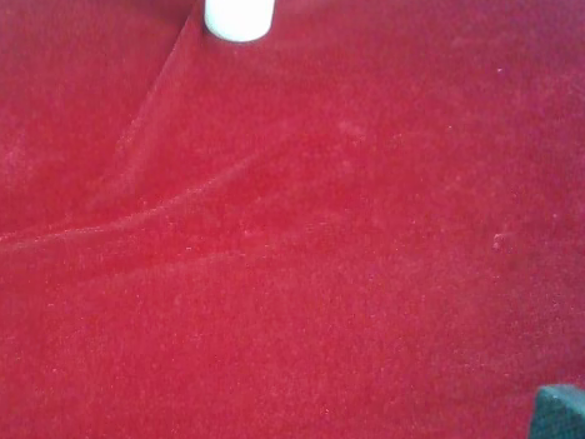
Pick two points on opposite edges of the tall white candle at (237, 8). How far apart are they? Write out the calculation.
Physical span ≈ 4.9 cm
Edge pixels: (204, 8), (274, 8)
Apparent span = 274 - 204 = 70 px
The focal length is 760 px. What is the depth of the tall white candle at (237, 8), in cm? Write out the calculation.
Depth = focal length * physical span / apparent span = 760 * 4.9 / 70 = 53.2 cm
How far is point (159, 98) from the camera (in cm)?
51.1
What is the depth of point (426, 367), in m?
0.403
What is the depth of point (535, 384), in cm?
40.0
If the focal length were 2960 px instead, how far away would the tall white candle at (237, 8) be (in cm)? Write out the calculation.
Depth = focal length * physical span / apparent span = 2960 * 4.9 / 70 = 207.2 cm
